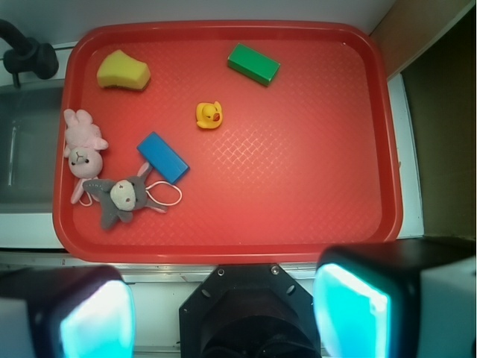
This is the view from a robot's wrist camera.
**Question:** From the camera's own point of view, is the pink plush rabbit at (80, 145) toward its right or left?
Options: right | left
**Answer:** left

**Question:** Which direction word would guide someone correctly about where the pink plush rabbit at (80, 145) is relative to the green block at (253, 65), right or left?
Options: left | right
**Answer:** left

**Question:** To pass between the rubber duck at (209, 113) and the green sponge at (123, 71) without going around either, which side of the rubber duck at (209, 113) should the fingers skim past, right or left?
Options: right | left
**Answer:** left

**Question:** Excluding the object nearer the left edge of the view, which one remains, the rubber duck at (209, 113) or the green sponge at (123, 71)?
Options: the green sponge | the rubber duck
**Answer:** the rubber duck

